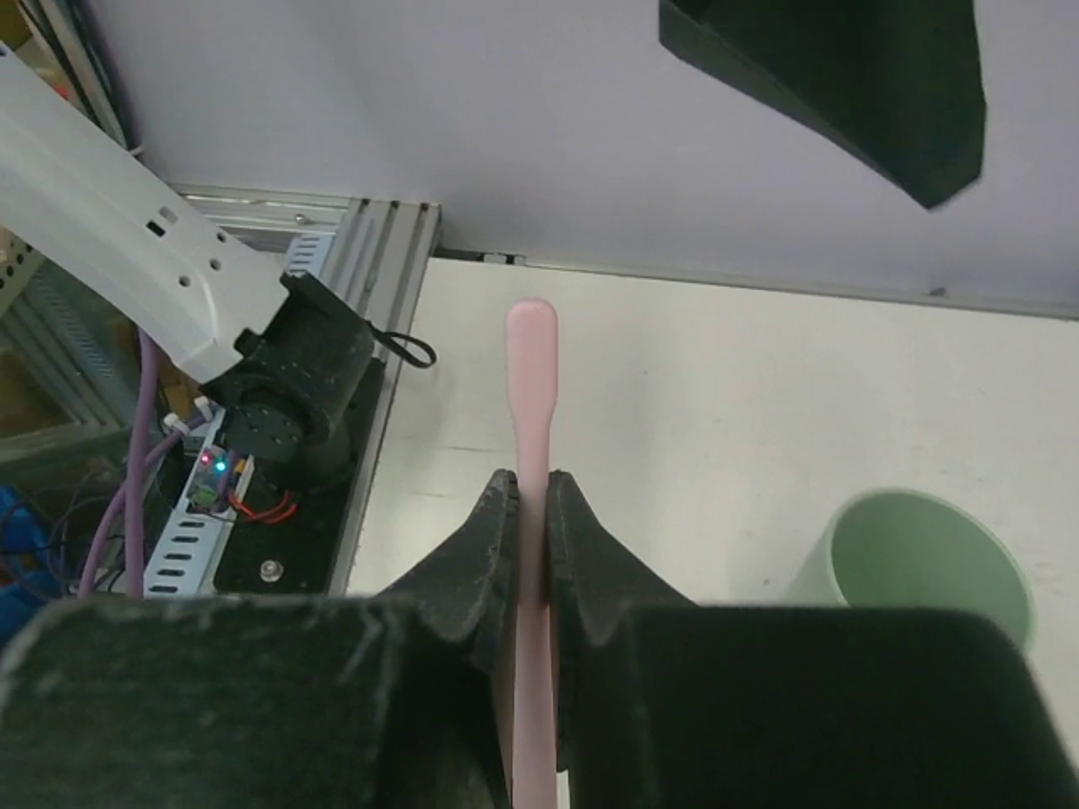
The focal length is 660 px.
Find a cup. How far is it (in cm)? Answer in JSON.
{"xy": [919, 565], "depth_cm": 31.6}
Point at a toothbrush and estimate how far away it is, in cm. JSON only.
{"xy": [531, 363], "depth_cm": 12.2}
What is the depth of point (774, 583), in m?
0.434
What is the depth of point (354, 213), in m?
0.641
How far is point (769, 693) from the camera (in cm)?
3.1
